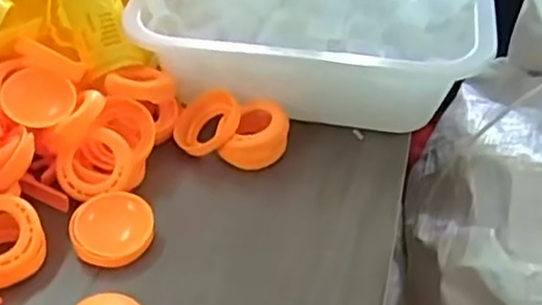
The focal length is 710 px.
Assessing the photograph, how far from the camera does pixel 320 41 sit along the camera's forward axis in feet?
1.783

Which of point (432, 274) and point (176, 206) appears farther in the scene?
point (432, 274)

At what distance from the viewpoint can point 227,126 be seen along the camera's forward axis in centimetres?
56.5

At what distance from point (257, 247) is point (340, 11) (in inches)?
7.78

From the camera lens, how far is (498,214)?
2.017ft

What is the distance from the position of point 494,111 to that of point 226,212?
1.025 feet

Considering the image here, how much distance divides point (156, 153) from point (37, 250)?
13.3 centimetres

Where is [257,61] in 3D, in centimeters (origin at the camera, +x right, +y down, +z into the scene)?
(-1.0, -7.0, 54.4)

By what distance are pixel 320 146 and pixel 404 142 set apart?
69mm

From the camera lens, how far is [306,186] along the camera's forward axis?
55.5 centimetres

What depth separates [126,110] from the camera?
21.55 inches

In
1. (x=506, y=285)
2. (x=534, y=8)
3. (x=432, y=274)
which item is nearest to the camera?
(x=506, y=285)

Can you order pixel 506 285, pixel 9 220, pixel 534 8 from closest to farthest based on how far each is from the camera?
1. pixel 9 220
2. pixel 506 285
3. pixel 534 8

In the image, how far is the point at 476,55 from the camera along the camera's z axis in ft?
1.765

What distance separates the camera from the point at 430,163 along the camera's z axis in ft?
2.223

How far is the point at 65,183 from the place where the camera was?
1.704 ft

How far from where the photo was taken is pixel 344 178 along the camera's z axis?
1.863 ft

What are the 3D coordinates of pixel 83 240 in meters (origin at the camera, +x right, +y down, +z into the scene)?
(-0.129, 0.060, 0.481)

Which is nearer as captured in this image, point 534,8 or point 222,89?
point 222,89

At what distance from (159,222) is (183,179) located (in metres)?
0.048

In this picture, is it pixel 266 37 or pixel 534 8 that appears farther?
pixel 534 8

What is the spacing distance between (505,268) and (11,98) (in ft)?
1.261

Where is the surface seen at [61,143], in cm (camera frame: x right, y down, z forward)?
(-15.7, -0.6, 52.1)
